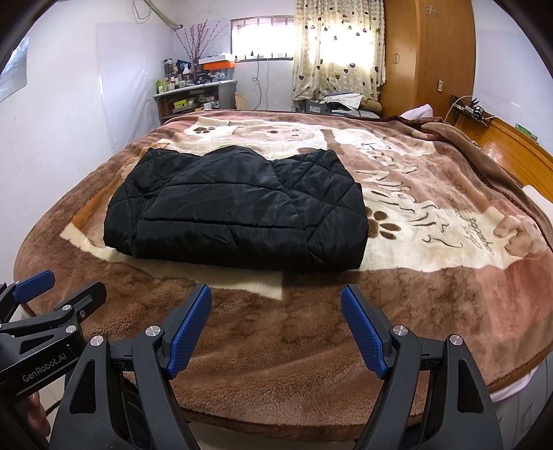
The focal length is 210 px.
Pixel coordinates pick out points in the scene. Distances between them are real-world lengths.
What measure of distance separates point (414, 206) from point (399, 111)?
125.7 cm

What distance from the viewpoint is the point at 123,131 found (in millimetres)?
1266

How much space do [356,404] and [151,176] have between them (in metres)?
0.528

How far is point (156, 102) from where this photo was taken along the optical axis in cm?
154.8

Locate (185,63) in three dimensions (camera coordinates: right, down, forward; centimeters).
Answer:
(-92.6, -173.5, 150.6)

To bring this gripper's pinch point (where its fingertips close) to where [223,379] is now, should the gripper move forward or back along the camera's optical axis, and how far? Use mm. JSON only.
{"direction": "forward", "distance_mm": 82}

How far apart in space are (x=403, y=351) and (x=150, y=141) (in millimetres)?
1049

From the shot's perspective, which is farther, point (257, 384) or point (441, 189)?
point (441, 189)

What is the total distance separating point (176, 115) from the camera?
5.489 ft

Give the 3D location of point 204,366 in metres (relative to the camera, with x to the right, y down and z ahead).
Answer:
(-0.092, 0.167, 0.223)

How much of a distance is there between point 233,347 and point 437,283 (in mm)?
383

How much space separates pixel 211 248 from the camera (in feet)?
1.040

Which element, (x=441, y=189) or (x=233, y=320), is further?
(x=441, y=189)

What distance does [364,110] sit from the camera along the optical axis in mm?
1573

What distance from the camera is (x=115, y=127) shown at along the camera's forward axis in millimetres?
1166

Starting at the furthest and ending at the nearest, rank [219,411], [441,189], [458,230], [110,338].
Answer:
1. [441,189]
2. [458,230]
3. [110,338]
4. [219,411]

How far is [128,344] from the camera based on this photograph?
6.4 centimetres

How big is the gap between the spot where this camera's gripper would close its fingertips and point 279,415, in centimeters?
17.6

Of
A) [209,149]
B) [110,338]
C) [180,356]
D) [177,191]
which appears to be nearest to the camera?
[180,356]

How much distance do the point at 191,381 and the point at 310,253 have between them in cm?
24.3

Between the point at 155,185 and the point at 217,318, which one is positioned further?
the point at 155,185

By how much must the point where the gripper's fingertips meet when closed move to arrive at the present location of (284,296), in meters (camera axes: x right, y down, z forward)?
(0.011, 0.061, 0.200)

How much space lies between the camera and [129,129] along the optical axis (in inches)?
52.31

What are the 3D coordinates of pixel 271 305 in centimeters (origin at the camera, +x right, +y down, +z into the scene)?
(-0.9, 10.9, 31.7)

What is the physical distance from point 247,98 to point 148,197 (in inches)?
77.66

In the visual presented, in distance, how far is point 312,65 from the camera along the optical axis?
4.849 ft

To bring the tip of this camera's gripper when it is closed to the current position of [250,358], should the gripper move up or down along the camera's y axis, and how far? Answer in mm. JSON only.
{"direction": "down", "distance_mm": 122}
